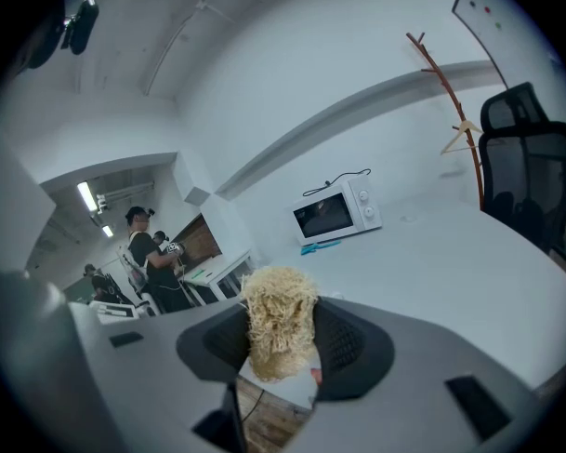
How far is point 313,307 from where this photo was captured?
0.296ft

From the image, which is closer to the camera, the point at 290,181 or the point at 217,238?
the point at 290,181

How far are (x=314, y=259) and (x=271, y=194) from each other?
0.864m

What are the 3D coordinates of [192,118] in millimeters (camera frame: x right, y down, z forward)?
(-1045, -1253, 1223)

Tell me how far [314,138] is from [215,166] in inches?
39.96

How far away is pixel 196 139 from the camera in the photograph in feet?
4.284

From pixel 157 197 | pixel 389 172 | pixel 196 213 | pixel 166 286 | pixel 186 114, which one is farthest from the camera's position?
pixel 157 197

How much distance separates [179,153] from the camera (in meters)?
1.264

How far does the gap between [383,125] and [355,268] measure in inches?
37.48

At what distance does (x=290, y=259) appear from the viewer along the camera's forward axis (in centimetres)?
70.9

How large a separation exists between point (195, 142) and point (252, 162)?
86.2cm

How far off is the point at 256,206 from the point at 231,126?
812mm

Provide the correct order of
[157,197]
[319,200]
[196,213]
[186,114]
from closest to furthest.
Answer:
1. [319,200]
2. [186,114]
3. [196,213]
4. [157,197]

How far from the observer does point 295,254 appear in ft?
2.461

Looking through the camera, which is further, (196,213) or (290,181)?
(196,213)

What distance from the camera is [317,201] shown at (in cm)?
63.9

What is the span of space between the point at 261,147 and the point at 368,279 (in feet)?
3.614

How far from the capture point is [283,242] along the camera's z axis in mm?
1439

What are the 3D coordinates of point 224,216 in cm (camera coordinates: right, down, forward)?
(-66.3, -11.6, 151.9)

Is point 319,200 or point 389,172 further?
point 389,172

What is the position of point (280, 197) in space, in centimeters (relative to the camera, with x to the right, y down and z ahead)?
(-2.5, -26.4, 126.4)

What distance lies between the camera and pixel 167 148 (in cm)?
119.6

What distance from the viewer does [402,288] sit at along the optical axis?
0.808ft
